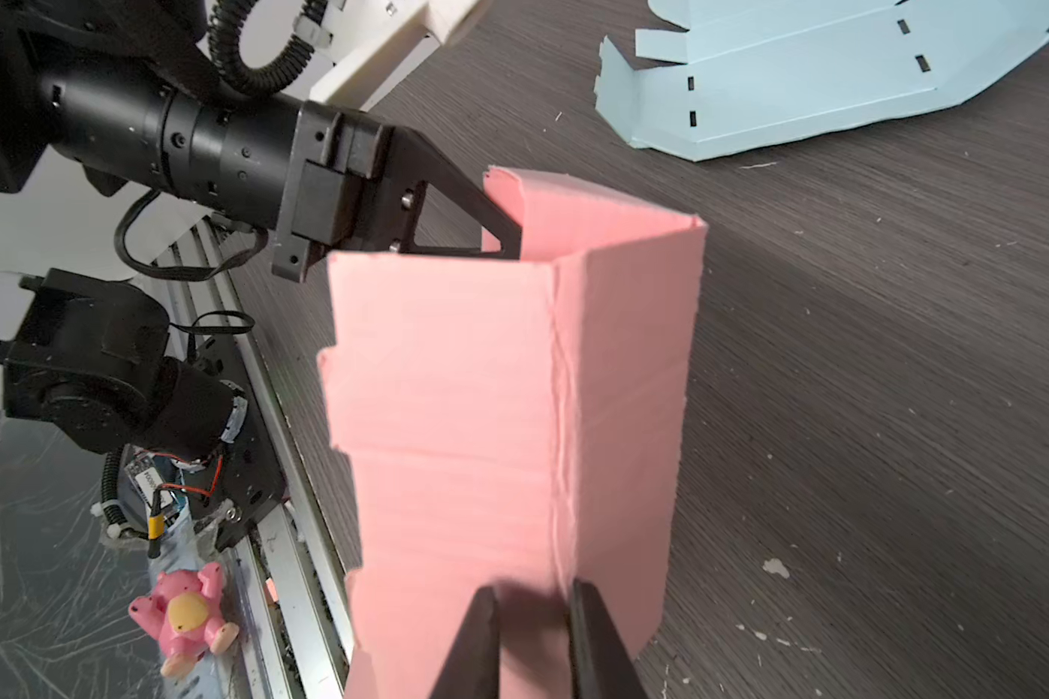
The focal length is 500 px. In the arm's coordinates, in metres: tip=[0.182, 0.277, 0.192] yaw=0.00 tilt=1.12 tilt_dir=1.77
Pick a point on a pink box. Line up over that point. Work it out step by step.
Pink box: pixel (474, 411)
Spot straight below the gripper: (546, 608)
Offset right in the image ≈ -0.003 m
Offset up in the image ≈ 0.027 m
Image right, in the arm's axes = (cos(yaw), sin(yaw)) = (cos(0.00), sin(0.00)) = (1.000, 0.000)
Image up, in the arm's axes = (-sin(yaw), cos(yaw)) = (0.000, 1.000)
Move = offset right · image right + offset up · image up = -0.003 · (1.000, 0.000) + 0.027 · (0.000, 1.000) = (-0.003, 0.027) m
Goal = tip + move = (0.182, 0.277) + (-0.003, 0.027) = (0.179, 0.304) m
Length of the move = √((-0.003)² + 0.027²) = 0.027 m
Lined up to begin with (within 0.02 m)? 0.027 ≥ 0.02, so no
